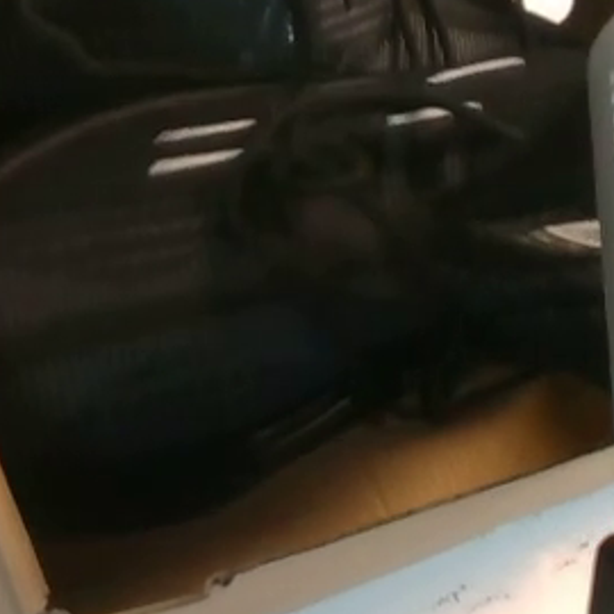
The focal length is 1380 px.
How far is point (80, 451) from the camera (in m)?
0.319
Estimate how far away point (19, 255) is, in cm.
31.4
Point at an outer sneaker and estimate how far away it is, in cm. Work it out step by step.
Pixel: (192, 283)
Edge pixels: (229, 90), (343, 428)
Span in pixels = √((343 − 229)² + (428 − 90)²) = 357 px
Physical span ≈ 8.9 cm
Depth = focal length × physical span / span in pixels = 1380 × 8.9 / 357 = 34.4 cm
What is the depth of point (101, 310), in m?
0.314
